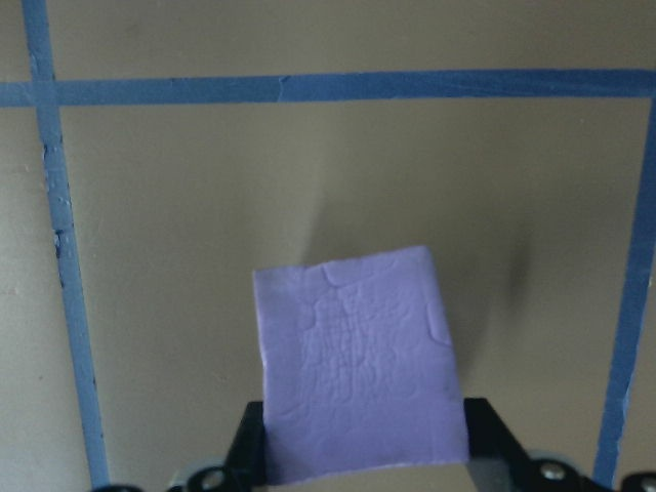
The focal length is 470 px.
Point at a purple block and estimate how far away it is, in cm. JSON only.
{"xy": [363, 395], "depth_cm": 14.1}
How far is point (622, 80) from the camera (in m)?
0.171
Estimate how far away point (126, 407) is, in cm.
22.6
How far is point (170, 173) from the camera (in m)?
0.195
